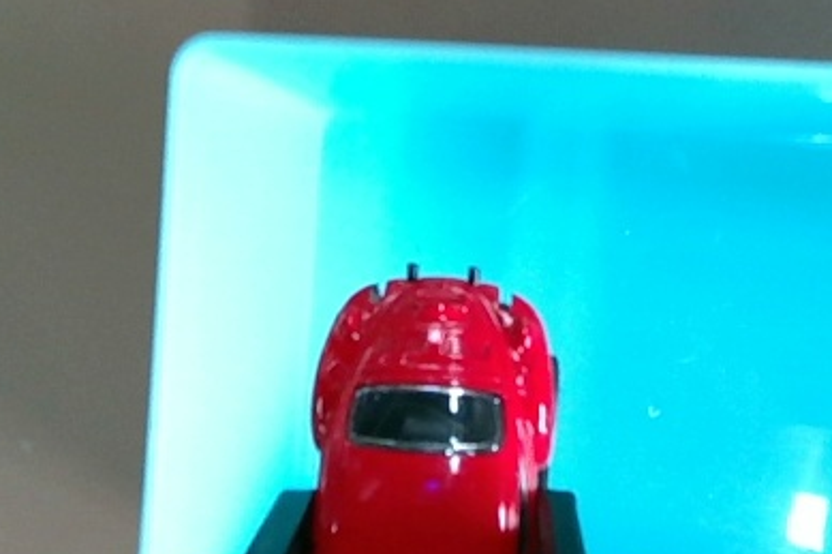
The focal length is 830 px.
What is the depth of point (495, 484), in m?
0.14
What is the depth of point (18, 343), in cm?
36.3
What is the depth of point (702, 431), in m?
0.31
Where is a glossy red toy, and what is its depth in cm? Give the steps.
Position in the image: (428, 535)
Opposite edges: (314, 506), (536, 515)
Span in the image = sqrt((536 - 314)^2 + (515 - 506)^2) = 222 px
Physical span: about 3.8 cm
Depth = focal length * physical span / span in the image = 830 * 3.8 / 222 = 14.2 cm
